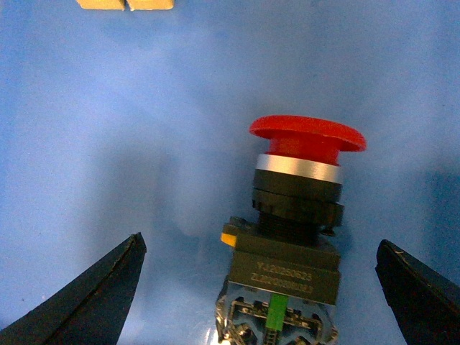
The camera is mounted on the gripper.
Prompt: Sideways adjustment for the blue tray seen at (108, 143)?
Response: Centering the tool tip on the blue tray seen at (108, 143) calls for a sideways translation of 2.5in left.

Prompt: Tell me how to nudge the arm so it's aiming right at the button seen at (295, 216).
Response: To line the gripper up with the button seen at (295, 216), it should move 0.4in right and 0.7in up.

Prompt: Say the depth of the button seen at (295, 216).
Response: Measured from the camera, the button seen at (295, 216) is 3.3in away.

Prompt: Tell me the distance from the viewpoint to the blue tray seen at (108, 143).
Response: Seen from the camera, the blue tray seen at (108, 143) lies at a depth of 5.0in.

